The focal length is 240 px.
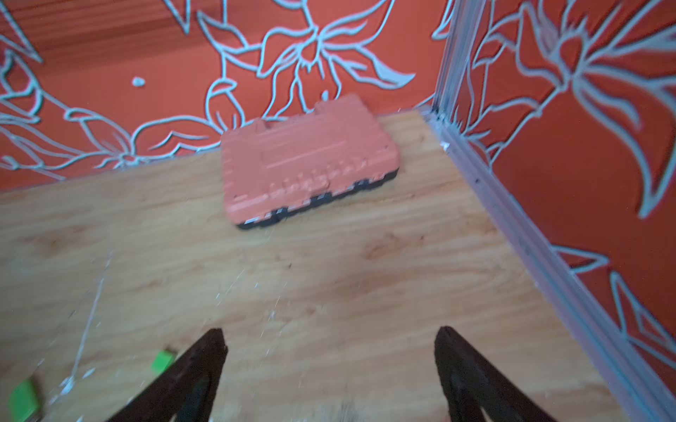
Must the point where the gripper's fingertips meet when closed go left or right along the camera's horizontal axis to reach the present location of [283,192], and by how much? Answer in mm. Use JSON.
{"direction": "left", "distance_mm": 66}

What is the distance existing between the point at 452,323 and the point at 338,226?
0.18 metres

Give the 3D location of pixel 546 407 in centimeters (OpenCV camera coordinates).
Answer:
(19.1, 16.7, 20.9)

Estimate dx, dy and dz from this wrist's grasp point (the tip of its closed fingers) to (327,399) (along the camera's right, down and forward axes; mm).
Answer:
(-4, 125, 135)

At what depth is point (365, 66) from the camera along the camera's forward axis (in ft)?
1.50

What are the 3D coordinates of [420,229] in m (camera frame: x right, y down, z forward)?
(0.125, 0.030, 0.329)

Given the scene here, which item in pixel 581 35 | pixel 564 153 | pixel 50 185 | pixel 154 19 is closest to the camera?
pixel 581 35

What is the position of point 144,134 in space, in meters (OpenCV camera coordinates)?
(-0.381, -0.136, 0.482)

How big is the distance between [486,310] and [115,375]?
418 millimetres

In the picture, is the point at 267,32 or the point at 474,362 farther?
the point at 267,32

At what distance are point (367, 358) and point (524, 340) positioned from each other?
160mm

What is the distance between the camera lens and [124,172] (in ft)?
1.61

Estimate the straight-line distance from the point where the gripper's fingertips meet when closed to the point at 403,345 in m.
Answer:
0.19

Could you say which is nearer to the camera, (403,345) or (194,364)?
(194,364)

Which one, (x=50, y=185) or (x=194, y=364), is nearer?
(x=194, y=364)

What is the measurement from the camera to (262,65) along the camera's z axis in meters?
0.43

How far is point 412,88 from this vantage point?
0.51 meters

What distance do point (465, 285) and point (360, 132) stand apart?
249 mm

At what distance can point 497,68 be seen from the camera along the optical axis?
35.3cm

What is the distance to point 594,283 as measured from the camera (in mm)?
263

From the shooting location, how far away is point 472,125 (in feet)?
1.38

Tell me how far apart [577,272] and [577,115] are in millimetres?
169

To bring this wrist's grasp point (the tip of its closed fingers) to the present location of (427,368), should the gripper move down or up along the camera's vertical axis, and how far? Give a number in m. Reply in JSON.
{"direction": "down", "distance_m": 0.100}

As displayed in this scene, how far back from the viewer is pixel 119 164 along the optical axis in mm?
517

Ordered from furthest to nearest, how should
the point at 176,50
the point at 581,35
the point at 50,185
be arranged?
1. the point at 50,185
2. the point at 176,50
3. the point at 581,35

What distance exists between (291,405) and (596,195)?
1.215ft

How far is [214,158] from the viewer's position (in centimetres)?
48.2
